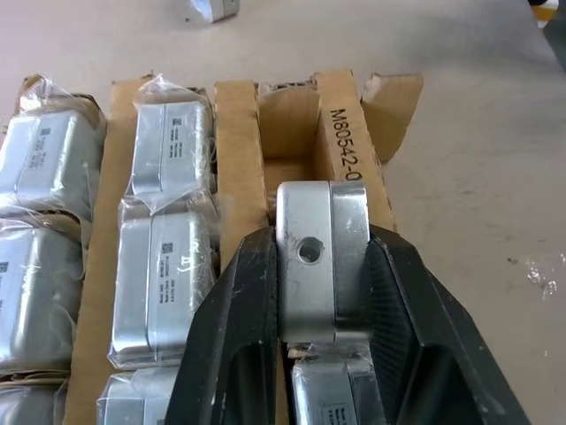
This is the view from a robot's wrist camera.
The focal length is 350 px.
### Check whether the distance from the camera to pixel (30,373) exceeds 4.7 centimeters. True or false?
True.

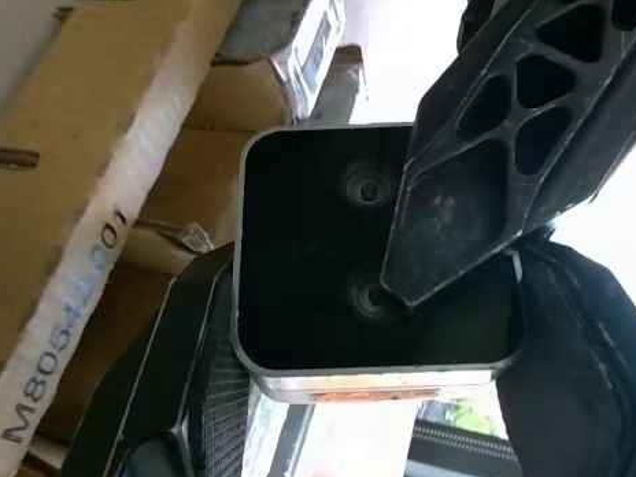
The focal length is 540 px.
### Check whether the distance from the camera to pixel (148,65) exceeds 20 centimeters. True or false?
False.

